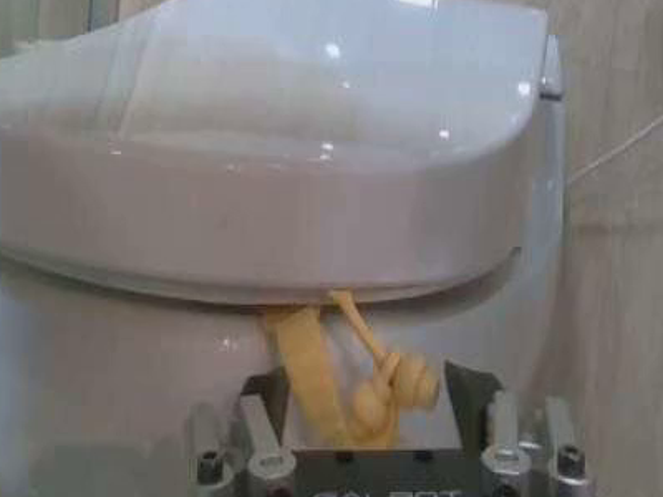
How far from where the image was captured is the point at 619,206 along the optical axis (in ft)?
2.380

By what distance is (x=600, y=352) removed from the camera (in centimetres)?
73.8

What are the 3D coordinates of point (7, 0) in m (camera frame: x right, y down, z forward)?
(-0.523, -0.300, 0.867)

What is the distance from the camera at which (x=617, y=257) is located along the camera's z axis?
73.2 centimetres

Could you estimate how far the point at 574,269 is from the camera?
2.464ft

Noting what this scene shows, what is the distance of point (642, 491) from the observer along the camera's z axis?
2.383 feet

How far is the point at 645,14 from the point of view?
694 millimetres

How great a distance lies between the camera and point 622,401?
2.403 ft

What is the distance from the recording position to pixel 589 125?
2.381 feet

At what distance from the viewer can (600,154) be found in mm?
724
